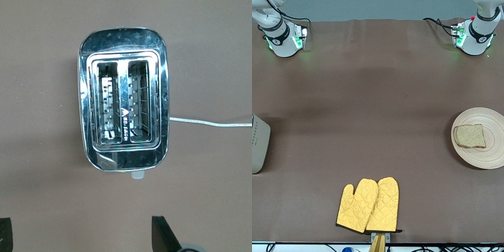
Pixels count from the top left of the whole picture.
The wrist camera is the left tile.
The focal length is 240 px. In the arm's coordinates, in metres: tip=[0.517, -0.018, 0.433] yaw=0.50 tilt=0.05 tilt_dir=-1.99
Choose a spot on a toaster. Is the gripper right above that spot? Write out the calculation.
Toaster: pixel (123, 100)
Going straight down, the gripper lands at: (95, 147)
Gap right in the picture ≈ 0.050 m
Gap up in the picture ≈ 0.082 m
Picture right, in the arm's axes = (cos(yaw), sin(yaw)) = (cos(0.50), sin(0.50)) = (0.878, 0.479)
Picture up, in the arm's axes = (-sin(yaw), cos(yaw)) = (-0.479, 0.878)
Move = gap right × picture right + gap up × picture up = 0.050 × (0.878, 0.479) + 0.082 × (-0.479, 0.878) = (0.005, 0.096) m
Goal = tip + move = (0.517, -0.018) + (0.005, 0.096) = (0.522, 0.078) m
Distance to move = √(0.005² + 0.096²) = 0.096 m
Lined up (within 0.02 m)? 0.096 ≥ 0.02, so no
